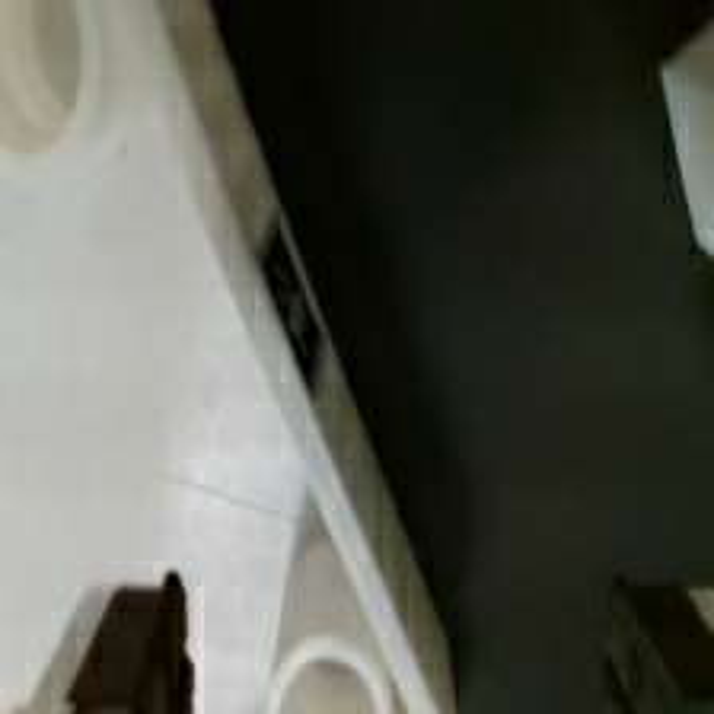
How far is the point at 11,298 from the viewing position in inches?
5.42

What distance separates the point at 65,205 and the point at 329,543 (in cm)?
8.7

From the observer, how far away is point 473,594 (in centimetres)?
15.7

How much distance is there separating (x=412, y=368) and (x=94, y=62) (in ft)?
0.288

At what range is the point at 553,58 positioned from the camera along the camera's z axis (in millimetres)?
122

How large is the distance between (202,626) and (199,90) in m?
0.098

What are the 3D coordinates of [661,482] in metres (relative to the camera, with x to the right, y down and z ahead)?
(0.087, 0.022, 0.147)

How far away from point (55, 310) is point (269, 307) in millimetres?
70

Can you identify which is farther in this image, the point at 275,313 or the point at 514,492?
the point at 514,492

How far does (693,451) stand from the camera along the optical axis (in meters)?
0.145

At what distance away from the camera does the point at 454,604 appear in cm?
15.8

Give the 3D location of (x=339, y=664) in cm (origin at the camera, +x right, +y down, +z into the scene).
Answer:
(-0.6, 5.0, 14.2)

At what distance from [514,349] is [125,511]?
4.61 inches

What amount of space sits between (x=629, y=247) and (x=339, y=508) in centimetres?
8.4

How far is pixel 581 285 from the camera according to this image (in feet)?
0.440

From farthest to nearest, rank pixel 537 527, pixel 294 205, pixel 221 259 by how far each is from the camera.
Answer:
pixel 537 527 > pixel 294 205 > pixel 221 259

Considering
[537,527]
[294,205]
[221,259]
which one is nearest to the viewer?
[221,259]

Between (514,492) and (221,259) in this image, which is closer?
(221,259)

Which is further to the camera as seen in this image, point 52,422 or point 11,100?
point 52,422

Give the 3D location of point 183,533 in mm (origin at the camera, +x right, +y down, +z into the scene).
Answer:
(-54, 31, 153)

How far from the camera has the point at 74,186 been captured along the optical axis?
130 millimetres

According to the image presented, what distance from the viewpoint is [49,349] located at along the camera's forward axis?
141 millimetres

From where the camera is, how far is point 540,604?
157 mm
